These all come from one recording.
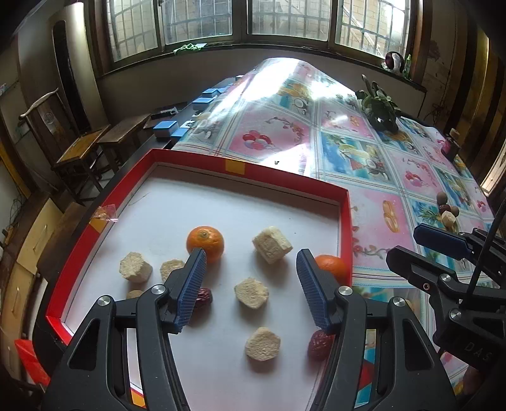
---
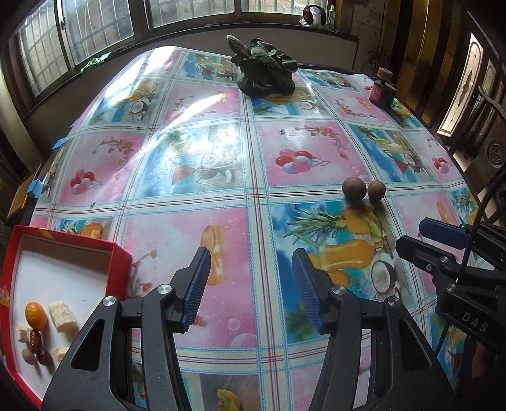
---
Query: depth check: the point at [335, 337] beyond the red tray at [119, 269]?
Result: no
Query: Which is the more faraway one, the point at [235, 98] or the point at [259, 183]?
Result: The point at [235, 98] is the more distant one.
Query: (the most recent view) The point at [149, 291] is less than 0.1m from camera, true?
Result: no
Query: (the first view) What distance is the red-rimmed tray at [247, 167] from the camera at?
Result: The red-rimmed tray at [247, 167] sits about 0.22m away.
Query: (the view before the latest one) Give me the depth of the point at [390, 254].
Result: I'd estimate 0.10m.
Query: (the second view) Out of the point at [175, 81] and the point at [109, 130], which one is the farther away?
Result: The point at [175, 81], it's more distant.
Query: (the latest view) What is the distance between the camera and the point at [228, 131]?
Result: Around 0.25m.
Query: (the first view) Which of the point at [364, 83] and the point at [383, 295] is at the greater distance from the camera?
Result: That's the point at [364, 83].
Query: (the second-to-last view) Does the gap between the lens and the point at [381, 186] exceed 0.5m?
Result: no
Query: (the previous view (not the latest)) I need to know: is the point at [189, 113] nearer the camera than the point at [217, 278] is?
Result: no
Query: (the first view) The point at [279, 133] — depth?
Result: 0.31m.
